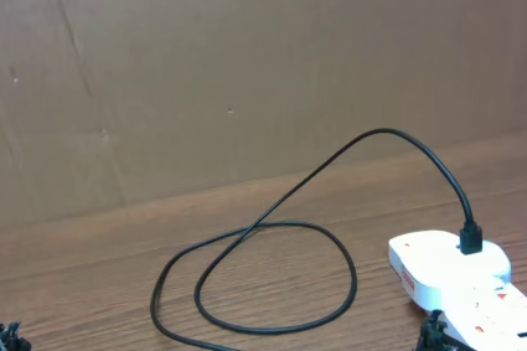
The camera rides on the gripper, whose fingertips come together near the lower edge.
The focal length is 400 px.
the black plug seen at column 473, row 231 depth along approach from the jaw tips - 0.18 meters.
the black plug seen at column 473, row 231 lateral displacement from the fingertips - Right 0.18 meters.
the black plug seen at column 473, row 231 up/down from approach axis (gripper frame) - Down 0.07 meters.
